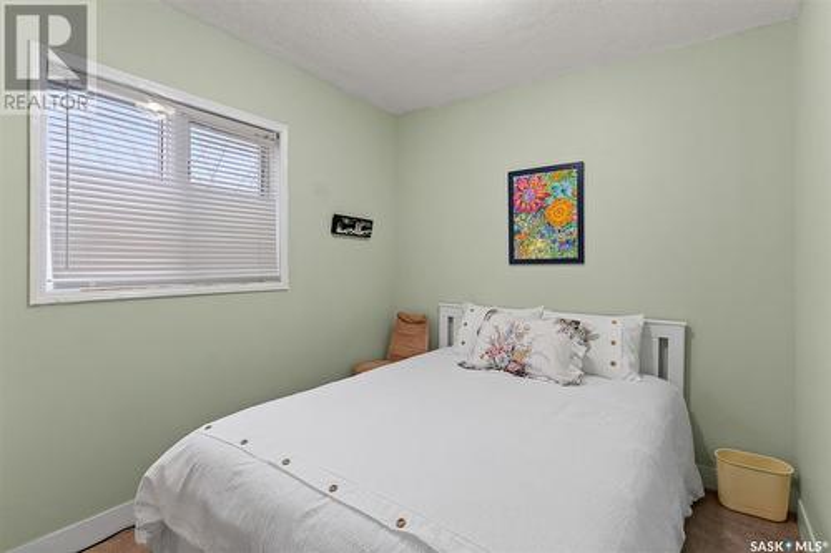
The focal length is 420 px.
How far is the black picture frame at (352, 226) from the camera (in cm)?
321.8
